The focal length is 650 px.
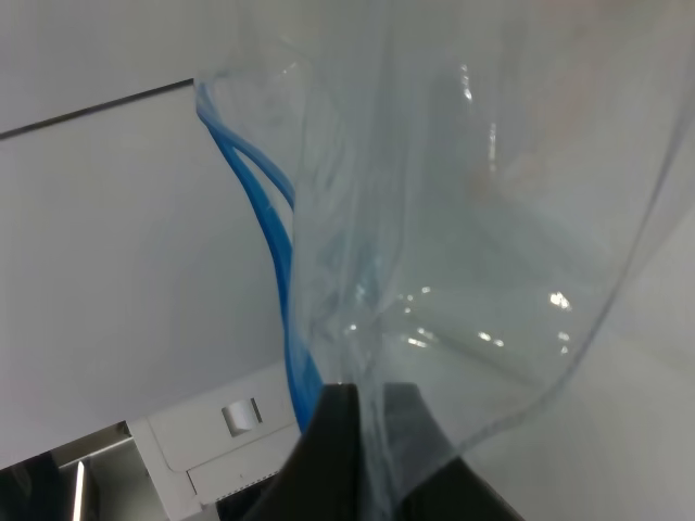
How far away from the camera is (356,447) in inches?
3.85

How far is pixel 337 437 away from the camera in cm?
9.5

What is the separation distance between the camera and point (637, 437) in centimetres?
29.9

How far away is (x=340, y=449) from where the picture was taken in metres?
0.092

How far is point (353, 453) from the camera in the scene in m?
0.094

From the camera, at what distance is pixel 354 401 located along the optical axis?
10.7cm

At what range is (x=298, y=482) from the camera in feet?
0.278

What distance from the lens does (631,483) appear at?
31.4 centimetres

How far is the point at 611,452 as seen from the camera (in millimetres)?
323

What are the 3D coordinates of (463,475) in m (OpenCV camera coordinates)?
(0.015, 0.028, 0.086)
